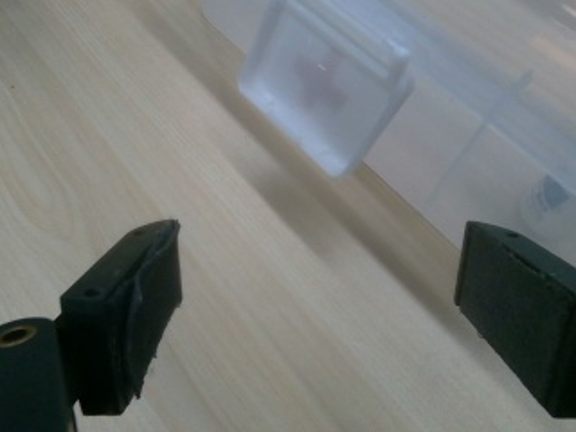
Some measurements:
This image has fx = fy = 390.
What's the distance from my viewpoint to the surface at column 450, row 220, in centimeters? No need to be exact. 21 cm.
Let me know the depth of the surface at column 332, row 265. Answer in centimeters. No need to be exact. 20 cm.
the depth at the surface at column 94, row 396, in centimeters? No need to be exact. 7 cm.
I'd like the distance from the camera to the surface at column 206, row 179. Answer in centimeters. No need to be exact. 22 cm.
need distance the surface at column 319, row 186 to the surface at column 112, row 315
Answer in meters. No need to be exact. 0.16 m.
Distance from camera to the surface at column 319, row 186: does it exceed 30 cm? No.
